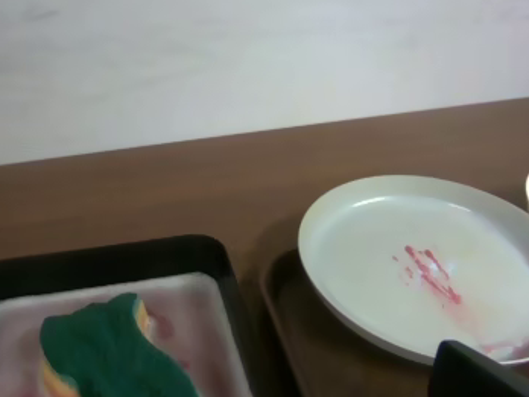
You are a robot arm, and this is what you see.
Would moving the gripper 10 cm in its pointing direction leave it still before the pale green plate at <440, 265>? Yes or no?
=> Yes.
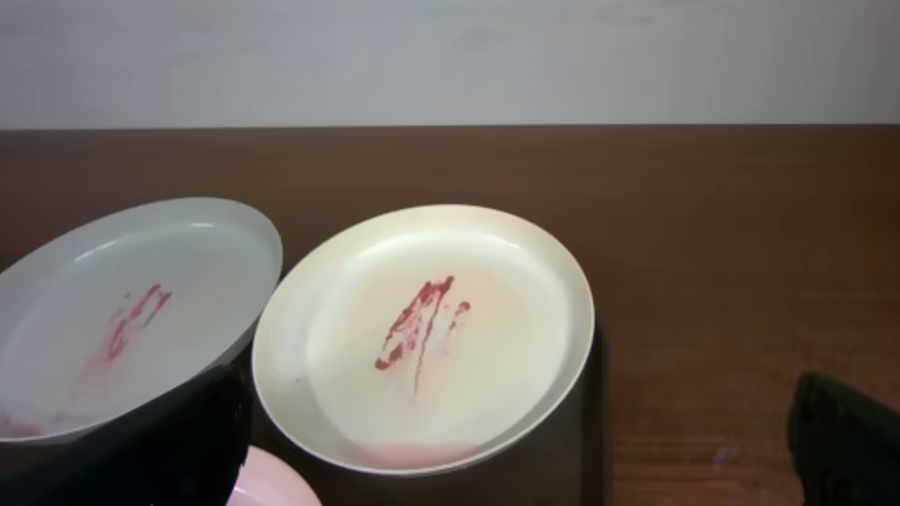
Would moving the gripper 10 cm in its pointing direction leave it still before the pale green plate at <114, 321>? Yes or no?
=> Yes.
